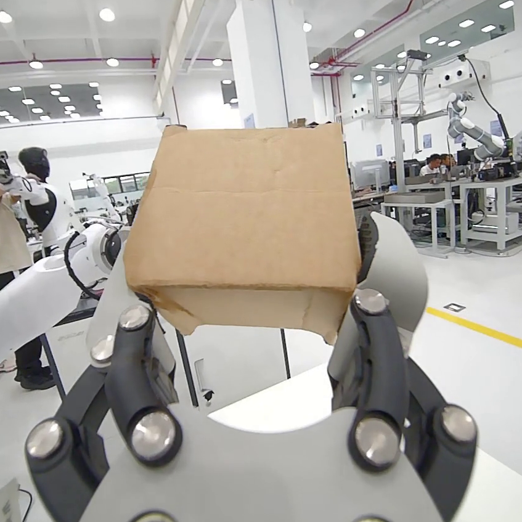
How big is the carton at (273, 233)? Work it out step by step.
Physical span ≈ 7.9 cm
Opposite edges: (130, 233), (356, 233)
Apparent span = 356 − 130 = 226 px
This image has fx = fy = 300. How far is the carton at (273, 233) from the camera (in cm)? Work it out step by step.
Distance = focal length × physical span ÷ apparent span = 300 × 7.9 ÷ 226 = 10.5 cm
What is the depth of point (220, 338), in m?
1.028
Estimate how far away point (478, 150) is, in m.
3.201
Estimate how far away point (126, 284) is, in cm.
10.2
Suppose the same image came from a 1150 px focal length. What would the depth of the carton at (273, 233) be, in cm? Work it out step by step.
Distance = focal length × physical span ÷ apparent span = 1150 × 7.9 ÷ 226 = 40.2 cm
